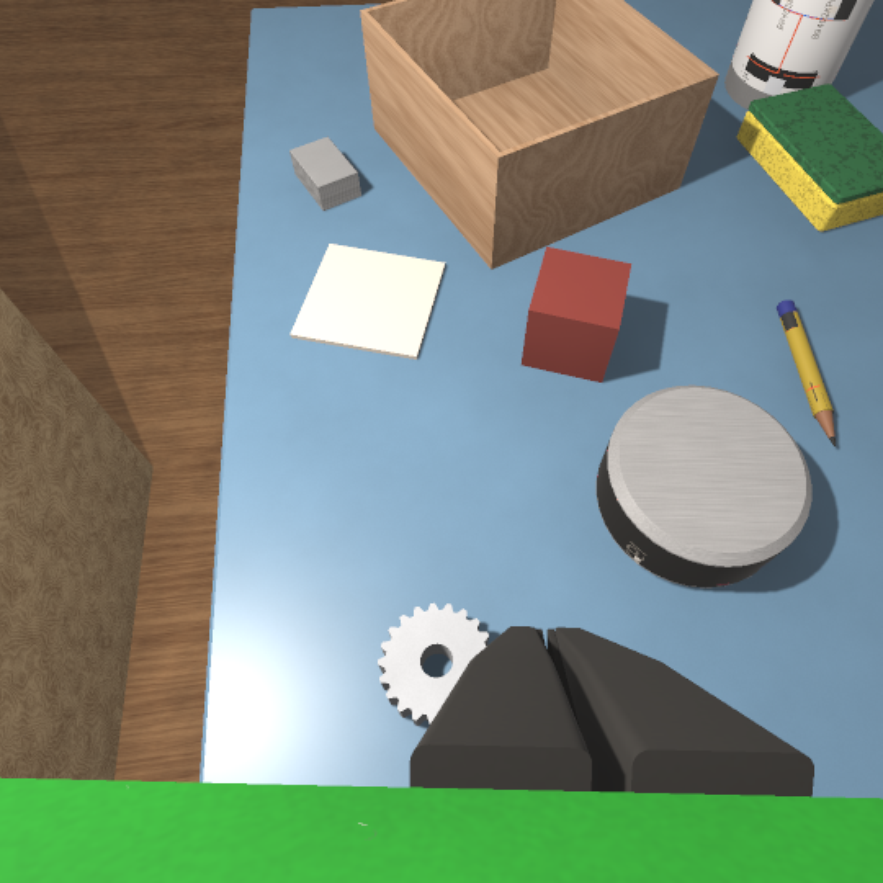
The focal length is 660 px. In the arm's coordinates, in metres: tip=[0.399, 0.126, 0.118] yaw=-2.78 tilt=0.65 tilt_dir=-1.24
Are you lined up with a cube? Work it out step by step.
Cube: pixel (574, 314)
Spot straight below the gripper: (492, 764)
Gap right in the picture: about 0.034 m
Gap up in the picture: about 0.183 m
Picture right, in the arm's axes = (cos(yaw), sin(yaw)) = (cos(-2.78), sin(-2.78)) = (-0.935, -0.354)
Picture up, in the arm's axes = (-sin(yaw), cos(yaw)) = (0.354, -0.935)
Move = gap right * picture right + gap up * picture up = 0.034 * (-0.935, -0.354) + 0.183 * (0.354, -0.935) = (0.033, -0.183) m
Goal = tip + move = (0.399, 0.126) + (0.033, -0.183) = (0.432, -0.057) m
Distance to move = sqrt(0.033^2 + (-0.183)^2) = 0.186 m
Lined up (within 0.02 m)? 0.186 >= 0.02, so no
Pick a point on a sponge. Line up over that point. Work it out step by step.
Sponge: pixel (828, 156)
Spot straight below the gripper: (492, 764)
Gap right in the picture: about 0.193 m
Gap up in the picture: about 0.324 m
Picture right, in the arm's axes = (cos(yaw), sin(yaw)) = (cos(-2.78), sin(-2.78)) = (-0.935, -0.354)
Picture up, in the arm's axes = (-sin(yaw), cos(yaw)) = (0.354, -0.935)
Move = gap right * picture right + gap up * picture up = 0.193 * (-0.935, -0.354) + 0.324 * (0.354, -0.935) = (-0.066, -0.371) m
Goal = tip + move = (0.399, 0.126) + (-0.066, -0.371) = (0.333, -0.245) m
Distance to move = sqrt((-0.066)^2 + (-0.371)^2) = 0.377 m
Already lined up (within 0.02 m)? 0.377 >= 0.02, so no
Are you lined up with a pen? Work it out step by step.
Pen: pixel (806, 367)
Spot straight below the gripper: (492, 764)
Gap right in the picture: about 0.157 m
Gap up in the picture: about 0.182 m
Picture right, in the arm's axes = (cos(yaw), sin(yaw)) = (cos(-2.78), sin(-2.78)) = (-0.935, -0.354)
Picture up, in the arm's axes = (-sin(yaw), cos(yaw)) = (0.354, -0.935)
Move = gap right * picture right + gap up * picture up = 0.157 * (-0.935, -0.354) + 0.182 * (0.354, -0.935) = (-0.082, -0.226) m
Goal = tip + move = (0.399, 0.126) + (-0.082, -0.226) = (0.317, -0.100) m
Distance to move = sqrt((-0.082)^2 + (-0.226)^2) = 0.240 m
Lined up (within 0.02 m)? 0.240 >= 0.02, so no
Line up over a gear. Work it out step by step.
Gear: pixel (421, 646)
Spot straight below the gripper: (492, 764)
Gap right in the picture: about -0.028 m
Gap up in the picture: about 0.038 m
Picture right, in the arm's axes = (cos(yaw), sin(yaw)) = (cos(-2.78), sin(-2.78)) = (-0.935, -0.354)
Picture up, in the arm's axes = (-sin(yaw), cos(yaw)) = (0.354, -0.935)
Move = gap right * picture right + gap up * picture up = -0.028 * (-0.935, -0.354) + 0.038 * (0.354, -0.935) = (0.040, -0.026) m
Goal = tip + move = (0.399, 0.126) + (0.040, -0.026) = (0.439, 0.100) m
Distance to move = sqrt(0.040^2 + (-0.026)^2) = 0.048 m
Already lined up (within 0.02 m)? 0.048 >= 0.02, so no
